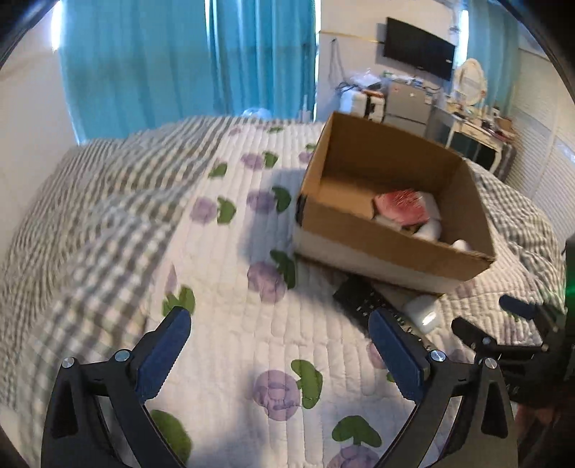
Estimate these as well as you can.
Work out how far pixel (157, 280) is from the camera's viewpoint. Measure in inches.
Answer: 7
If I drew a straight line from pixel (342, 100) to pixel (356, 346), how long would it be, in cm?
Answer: 193
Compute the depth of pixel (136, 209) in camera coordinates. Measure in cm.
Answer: 22
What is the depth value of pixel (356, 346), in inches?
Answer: 8
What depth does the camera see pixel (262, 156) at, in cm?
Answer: 36
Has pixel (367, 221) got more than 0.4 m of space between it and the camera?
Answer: nope
